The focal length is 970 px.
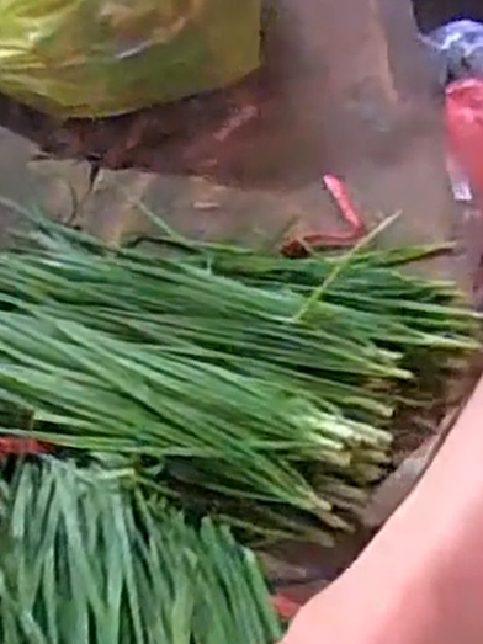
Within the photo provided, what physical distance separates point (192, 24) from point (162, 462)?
270mm

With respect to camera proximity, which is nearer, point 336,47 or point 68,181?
point 68,181

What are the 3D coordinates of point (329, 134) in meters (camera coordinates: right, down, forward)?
(0.056, -0.119, 0.612)

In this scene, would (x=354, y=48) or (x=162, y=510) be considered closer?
(x=162, y=510)

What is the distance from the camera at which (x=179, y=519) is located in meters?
0.438

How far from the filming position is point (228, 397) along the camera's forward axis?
457 mm

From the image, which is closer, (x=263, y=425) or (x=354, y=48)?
(x=263, y=425)

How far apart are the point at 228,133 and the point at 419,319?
182 mm

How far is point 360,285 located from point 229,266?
0.069m

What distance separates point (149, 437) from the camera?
448 mm

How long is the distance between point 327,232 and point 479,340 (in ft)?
0.342

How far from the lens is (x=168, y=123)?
0.598 metres

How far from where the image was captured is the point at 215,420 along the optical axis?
0.449 m

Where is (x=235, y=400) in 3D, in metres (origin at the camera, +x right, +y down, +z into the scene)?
(-0.003, 0.036, 0.455)

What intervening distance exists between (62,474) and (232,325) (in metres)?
0.111

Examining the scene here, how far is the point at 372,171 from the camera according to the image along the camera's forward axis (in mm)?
607

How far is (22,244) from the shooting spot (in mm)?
548

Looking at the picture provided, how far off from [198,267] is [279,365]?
0.252 ft

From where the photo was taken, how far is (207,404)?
455 millimetres

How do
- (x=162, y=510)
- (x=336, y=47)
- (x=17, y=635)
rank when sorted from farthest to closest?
(x=336, y=47)
(x=162, y=510)
(x=17, y=635)

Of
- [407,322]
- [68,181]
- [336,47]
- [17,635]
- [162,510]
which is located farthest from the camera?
[336,47]

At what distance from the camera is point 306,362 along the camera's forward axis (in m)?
0.477

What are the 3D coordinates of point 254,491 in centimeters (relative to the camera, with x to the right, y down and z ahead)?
(0.5, 7.4, 44.2)
